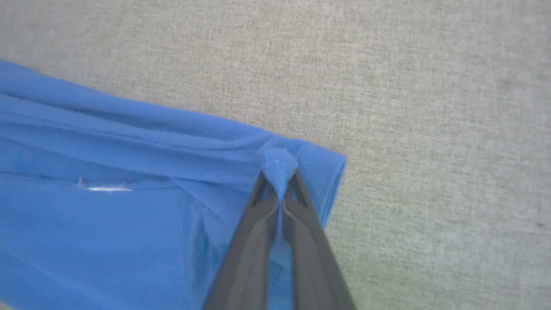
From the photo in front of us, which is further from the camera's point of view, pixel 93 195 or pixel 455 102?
pixel 93 195

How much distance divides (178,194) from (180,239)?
2.1cm

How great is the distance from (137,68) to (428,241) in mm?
165

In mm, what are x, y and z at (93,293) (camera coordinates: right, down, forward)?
(-95, 72, 123)

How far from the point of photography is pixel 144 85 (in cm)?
12.8

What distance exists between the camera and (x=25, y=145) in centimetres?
13.4

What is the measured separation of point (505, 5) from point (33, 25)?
0.897 feet

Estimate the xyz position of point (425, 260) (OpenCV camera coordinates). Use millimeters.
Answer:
(61, 43, 101)

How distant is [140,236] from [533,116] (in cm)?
18.5

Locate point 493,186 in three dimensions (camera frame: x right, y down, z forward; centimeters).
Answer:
(8.9, 1.3, 9.8)

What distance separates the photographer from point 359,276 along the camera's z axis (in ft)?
0.343

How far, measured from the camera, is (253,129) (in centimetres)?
11.2

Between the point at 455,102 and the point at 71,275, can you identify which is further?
the point at 71,275

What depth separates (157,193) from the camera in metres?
0.121

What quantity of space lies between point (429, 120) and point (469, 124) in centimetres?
1.6

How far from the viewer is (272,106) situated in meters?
0.116

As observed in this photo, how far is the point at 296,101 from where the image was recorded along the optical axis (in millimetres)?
114

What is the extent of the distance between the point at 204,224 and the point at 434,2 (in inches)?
5.92

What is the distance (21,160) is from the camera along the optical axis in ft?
0.442

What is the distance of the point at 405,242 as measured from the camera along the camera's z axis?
0.335 ft
